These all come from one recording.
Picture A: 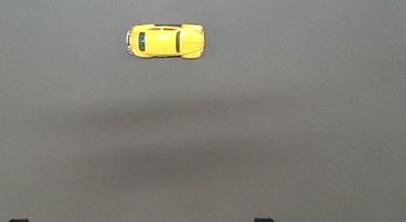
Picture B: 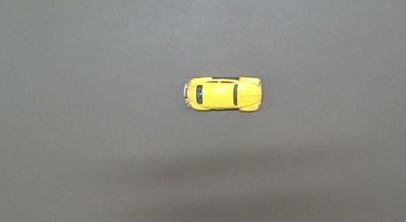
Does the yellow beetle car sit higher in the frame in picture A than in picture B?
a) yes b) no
a
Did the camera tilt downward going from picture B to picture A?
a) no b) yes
b
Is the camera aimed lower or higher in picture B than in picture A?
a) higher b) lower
a
